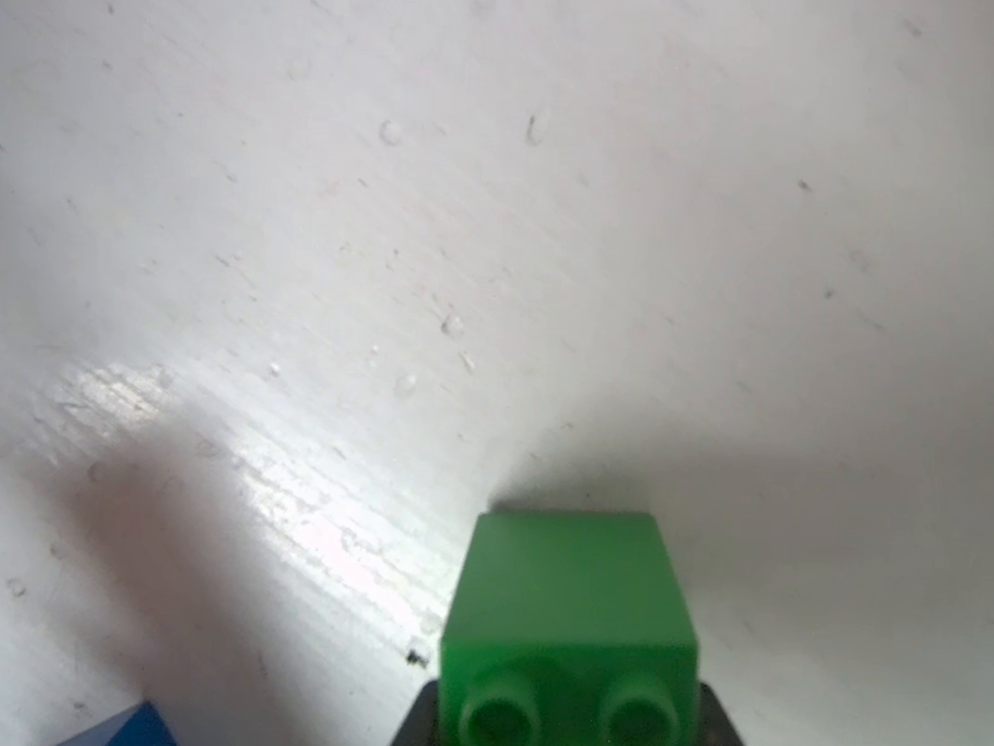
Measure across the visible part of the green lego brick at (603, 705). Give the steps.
Physical span ≈ 3.1 cm
Opposite edges: (439, 704), (697, 706)
Span in pixels = √((697 − 439)² + (706 − 704)²) = 258 px
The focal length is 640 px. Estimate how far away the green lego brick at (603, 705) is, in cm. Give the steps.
Depth = focal length × physical span ÷ span in pixels = 640 × 3.1 ÷ 258 = 7.7 cm
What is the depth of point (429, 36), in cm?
10.1
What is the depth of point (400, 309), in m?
0.109
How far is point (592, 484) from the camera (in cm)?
11.5
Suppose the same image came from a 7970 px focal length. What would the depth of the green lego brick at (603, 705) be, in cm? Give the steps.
Depth = focal length × physical span ÷ span in pixels = 7970 × 3.1 ÷ 258 = 95.8 cm
